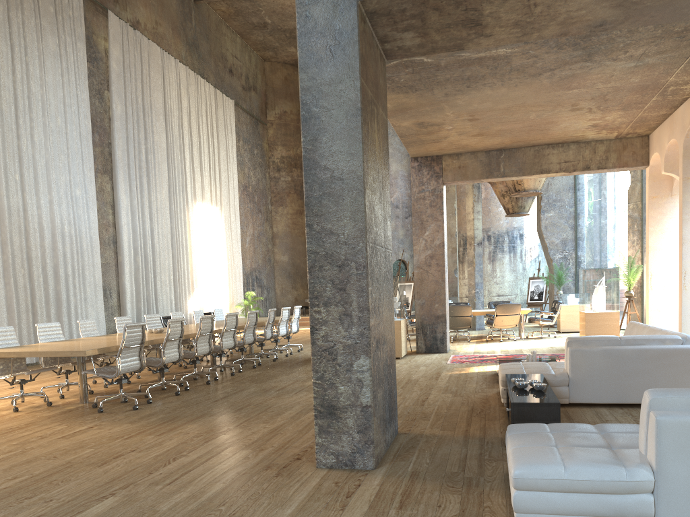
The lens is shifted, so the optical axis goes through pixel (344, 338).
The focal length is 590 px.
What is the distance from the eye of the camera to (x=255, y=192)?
24808 millimetres

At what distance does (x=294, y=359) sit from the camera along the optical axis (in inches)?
458

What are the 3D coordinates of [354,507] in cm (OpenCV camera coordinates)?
(5, 101, 355)

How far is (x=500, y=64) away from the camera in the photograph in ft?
22.5

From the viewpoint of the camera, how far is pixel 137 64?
16234 mm

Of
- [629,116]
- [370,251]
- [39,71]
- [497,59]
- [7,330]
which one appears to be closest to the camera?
[370,251]

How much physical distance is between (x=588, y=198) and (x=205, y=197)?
146ft

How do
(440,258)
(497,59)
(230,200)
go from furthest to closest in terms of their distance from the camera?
1. (230,200)
2. (440,258)
3. (497,59)

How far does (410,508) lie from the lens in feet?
11.5

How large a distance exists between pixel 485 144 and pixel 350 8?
724 cm

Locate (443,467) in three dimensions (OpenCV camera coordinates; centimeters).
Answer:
(71, 93, 426)

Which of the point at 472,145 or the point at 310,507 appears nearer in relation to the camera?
the point at 310,507

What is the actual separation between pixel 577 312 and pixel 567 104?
306 inches

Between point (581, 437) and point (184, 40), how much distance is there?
65.1 feet

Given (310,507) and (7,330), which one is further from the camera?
(7,330)

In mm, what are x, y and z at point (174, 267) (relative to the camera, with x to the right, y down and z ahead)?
(-5180, -2152, 17956)

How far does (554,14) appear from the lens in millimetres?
4346

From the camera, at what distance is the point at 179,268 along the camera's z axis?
715 inches

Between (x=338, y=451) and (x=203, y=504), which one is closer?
(x=203, y=504)

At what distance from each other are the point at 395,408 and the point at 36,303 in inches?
395

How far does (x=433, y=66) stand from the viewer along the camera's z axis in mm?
6846

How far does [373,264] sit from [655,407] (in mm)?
2123

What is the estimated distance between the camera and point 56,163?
13.1 m
